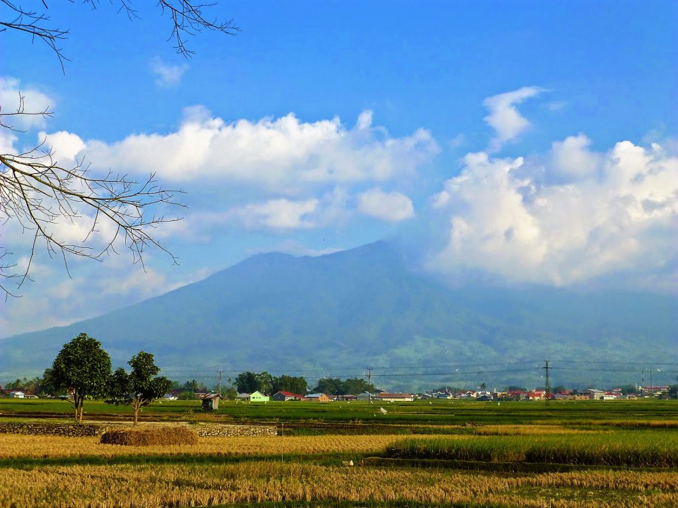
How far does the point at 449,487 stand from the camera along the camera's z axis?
64.2ft

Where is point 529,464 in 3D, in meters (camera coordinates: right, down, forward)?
(7.79, 8.64, 26.81)

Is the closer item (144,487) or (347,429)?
(144,487)

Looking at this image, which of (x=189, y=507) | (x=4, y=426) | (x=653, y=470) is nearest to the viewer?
(x=189, y=507)

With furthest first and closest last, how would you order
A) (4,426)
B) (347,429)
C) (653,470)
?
(347,429) → (4,426) → (653,470)

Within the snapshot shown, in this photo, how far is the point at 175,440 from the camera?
114 feet

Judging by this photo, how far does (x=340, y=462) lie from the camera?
27578mm

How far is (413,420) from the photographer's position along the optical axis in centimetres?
6956

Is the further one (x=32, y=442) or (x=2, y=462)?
(x=32, y=442)

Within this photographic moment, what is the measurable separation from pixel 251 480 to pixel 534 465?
12.5 metres

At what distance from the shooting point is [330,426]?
2301 inches

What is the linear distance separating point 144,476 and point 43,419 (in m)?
43.1

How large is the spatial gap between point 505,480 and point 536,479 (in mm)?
1179

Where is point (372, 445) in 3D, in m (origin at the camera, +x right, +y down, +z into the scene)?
(1.82, 10.43, 35.62)

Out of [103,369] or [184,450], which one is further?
[103,369]

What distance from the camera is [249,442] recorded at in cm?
3778

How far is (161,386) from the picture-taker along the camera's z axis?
177 feet

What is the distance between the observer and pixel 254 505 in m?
16.5

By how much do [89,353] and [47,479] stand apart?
3253cm

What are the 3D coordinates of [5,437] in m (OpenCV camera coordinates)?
(-19.25, 10.61, 37.81)

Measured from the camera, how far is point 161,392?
54.2 meters

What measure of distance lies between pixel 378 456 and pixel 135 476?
1296cm

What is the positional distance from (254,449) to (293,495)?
14.9 m
